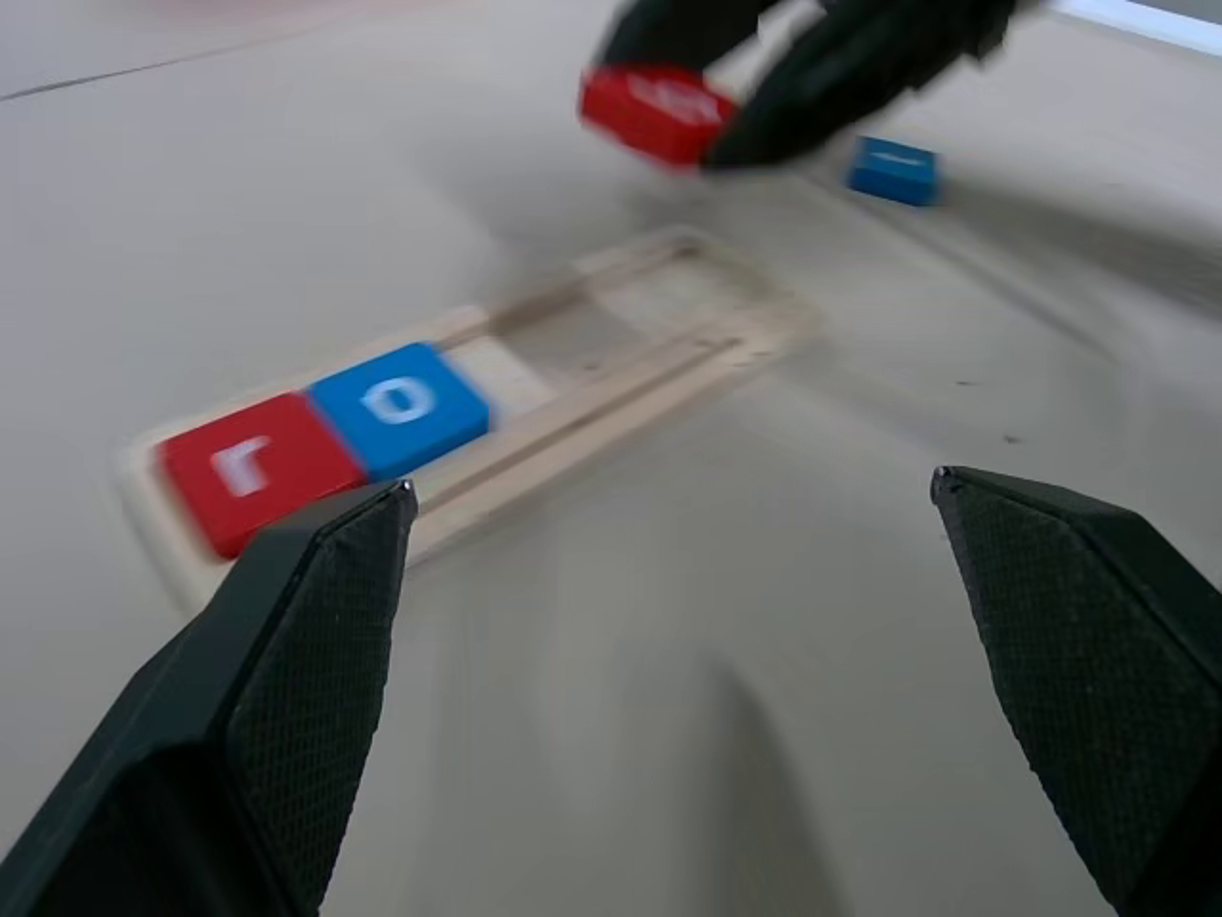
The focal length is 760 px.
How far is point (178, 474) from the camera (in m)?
0.147
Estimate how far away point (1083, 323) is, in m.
0.238
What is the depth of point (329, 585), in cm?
7.4
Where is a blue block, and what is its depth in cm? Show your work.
Position in the image: (894, 169)
Edges: (852, 161), (939, 183)
Apparent span = √((939 - 852)² + (183 - 161)²) = 90 px
Actual span ≈ 3.2 cm
Depth = focal length · actual span / apparent span = 760 · 3.2 / 90 = 27.0 cm
